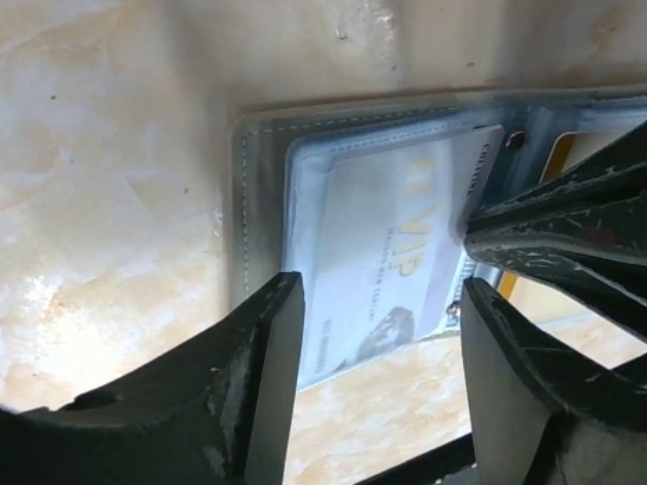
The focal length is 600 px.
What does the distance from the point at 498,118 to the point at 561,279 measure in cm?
4.9

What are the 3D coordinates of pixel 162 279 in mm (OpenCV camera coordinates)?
(-42, 10, 163)

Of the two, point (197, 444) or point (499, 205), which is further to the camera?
point (499, 205)

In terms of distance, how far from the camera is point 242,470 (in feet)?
0.291

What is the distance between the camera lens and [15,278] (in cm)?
14.9

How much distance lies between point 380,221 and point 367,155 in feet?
0.076

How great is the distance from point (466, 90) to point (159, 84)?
76mm

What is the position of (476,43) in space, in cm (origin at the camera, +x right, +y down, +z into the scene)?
(3.8, -4.9, 14.3)

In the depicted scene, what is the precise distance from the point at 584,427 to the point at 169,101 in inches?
4.13

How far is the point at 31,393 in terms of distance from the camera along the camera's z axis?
0.582ft

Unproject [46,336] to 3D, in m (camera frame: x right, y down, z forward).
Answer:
(-0.072, 0.024, 0.164)

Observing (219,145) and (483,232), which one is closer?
(219,145)

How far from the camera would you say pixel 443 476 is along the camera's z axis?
0.325 meters

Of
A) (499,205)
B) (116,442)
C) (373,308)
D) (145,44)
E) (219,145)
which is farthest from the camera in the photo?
(373,308)

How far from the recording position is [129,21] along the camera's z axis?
0.116 m

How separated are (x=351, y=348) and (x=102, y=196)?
0.096 m

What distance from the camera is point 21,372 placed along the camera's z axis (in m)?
0.170

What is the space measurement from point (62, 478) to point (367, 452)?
24.4cm

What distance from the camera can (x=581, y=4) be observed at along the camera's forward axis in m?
0.145

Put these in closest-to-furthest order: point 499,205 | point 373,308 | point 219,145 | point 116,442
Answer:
point 116,442, point 219,145, point 499,205, point 373,308

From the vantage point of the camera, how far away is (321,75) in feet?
0.447

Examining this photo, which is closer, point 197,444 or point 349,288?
point 197,444

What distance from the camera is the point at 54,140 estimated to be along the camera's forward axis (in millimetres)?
128
